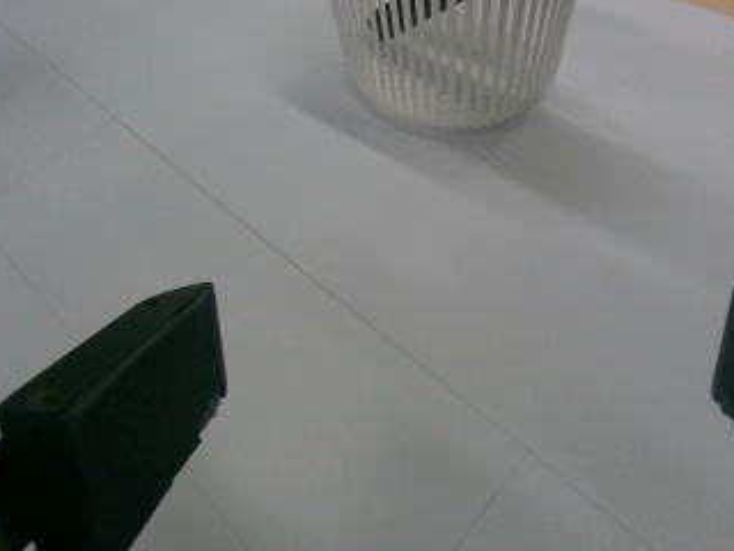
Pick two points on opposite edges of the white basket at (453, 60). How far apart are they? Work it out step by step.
Real size ≈ 11.1 cm
Edge pixels: (349, 64), (556, 64)
Apparent size = 556 - 349 = 207 px
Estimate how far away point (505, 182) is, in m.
0.259
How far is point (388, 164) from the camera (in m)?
0.271
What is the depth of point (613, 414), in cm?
19.5
